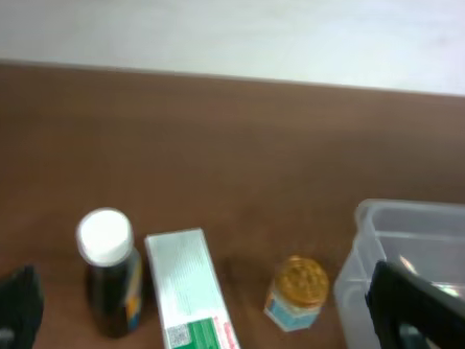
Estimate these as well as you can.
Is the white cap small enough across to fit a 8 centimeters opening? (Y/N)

Y

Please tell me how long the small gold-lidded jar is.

6.1 centimeters

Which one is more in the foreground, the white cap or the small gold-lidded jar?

the white cap

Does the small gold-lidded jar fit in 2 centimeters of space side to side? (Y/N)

N

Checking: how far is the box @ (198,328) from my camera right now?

24.7 centimeters

